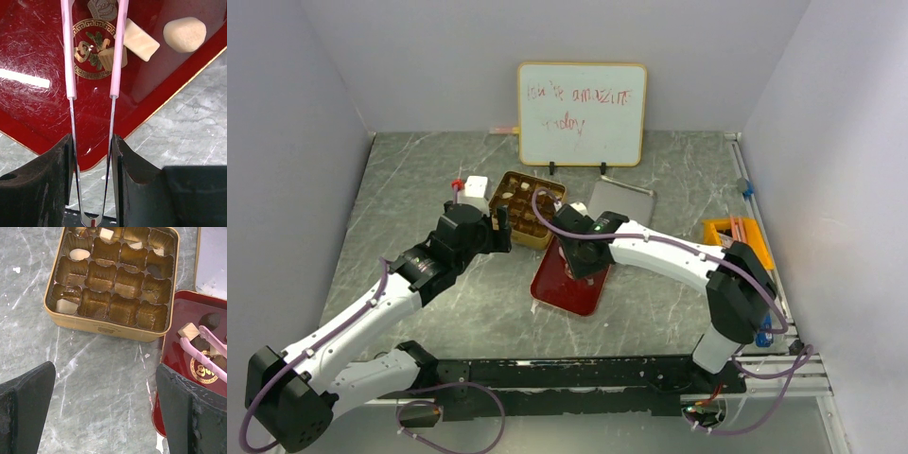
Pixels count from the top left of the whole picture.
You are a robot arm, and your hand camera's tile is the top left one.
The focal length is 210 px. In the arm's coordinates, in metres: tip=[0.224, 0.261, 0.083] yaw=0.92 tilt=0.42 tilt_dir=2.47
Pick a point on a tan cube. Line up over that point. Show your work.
Tan cube: at (141, 40)
Going straight down, the gripper lands at: (96, 100)
Gap right in the picture ≈ 0.040 m
Gap up in the picture ≈ 0.062 m
Picture right, in the arm's axes = (cos(yaw), sin(yaw)) = (cos(0.92), sin(0.92)) = (0.606, 0.796)
Picture up, in the arm's axes = (-sin(yaw), cos(yaw)) = (-0.796, 0.606)
Move = gap right × picture right + gap up × picture up = 0.040 × (0.606, 0.796) + 0.062 × (-0.796, 0.606) = (-0.025, 0.069) m
New position = tip + move = (0.224, 0.261) + (-0.025, 0.069) = (0.199, 0.330) m
Length of the move = √((-0.025)² + 0.069²) = 0.073 m
Lined up to begin with (within 0.02 m)? 0.073 ≥ 0.02, so no
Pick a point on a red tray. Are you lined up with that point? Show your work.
Red tray: at (15, 99)
Going straight down, the gripper lands at: (96, 100)
Gap right in the picture ≈ -0.082 m
Gap up in the picture ≈ 0.003 m
Picture right, in the arm's axes = (cos(yaw), sin(yaw)) = (cos(0.92), sin(0.92)) = (0.606, 0.796)
Picture up, in the arm's axes = (-sin(yaw), cos(yaw)) = (-0.796, 0.606)
Move = gap right × picture right + gap up × picture up = -0.082 × (0.606, 0.796) + 0.003 × (-0.796, 0.606) = (-0.052, -0.063) m
New position = tip + move = (0.224, 0.261) + (-0.052, -0.063) = (0.172, 0.198) m
Length of the move = √((-0.052)² + (-0.063)²) = 0.082 m
Lined up (within 0.02 m)? 0.082 ≥ 0.02, so no
